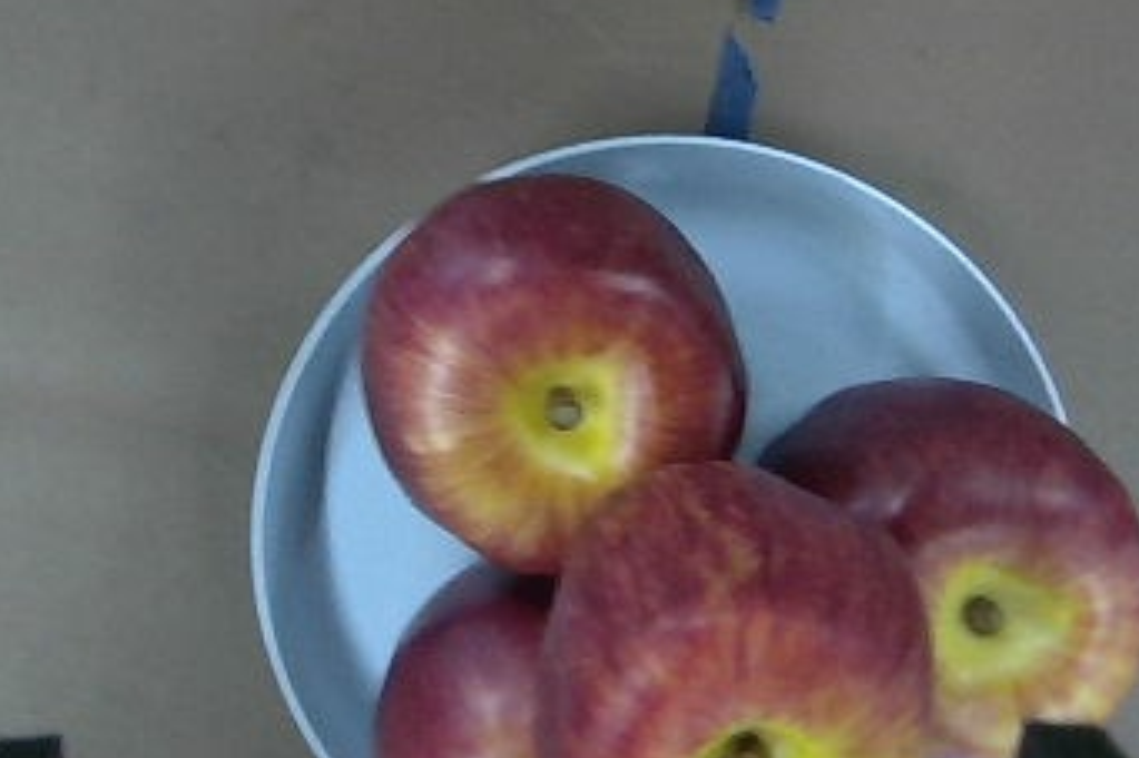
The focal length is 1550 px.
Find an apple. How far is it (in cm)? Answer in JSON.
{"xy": [549, 345], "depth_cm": 28.0}
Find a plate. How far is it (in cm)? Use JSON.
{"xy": [846, 288], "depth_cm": 34.1}
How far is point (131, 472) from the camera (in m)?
0.357
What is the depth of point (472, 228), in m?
0.288
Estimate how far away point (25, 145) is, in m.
0.349
